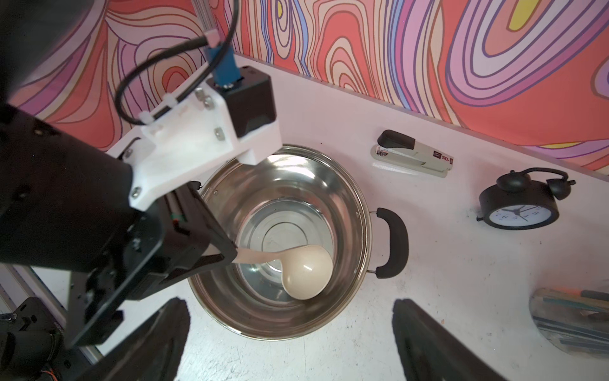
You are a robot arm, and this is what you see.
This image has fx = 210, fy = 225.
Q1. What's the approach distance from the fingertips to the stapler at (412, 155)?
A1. 35.4 centimeters

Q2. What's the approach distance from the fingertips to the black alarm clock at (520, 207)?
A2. 22.7 centimeters

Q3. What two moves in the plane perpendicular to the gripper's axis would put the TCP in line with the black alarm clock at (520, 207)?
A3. right 35.2 centimeters, down 8.4 centimeters

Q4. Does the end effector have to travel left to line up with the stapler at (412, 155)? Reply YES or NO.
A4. NO

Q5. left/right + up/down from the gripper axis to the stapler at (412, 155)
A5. right 23.5 centimeters, down 4.6 centimeters

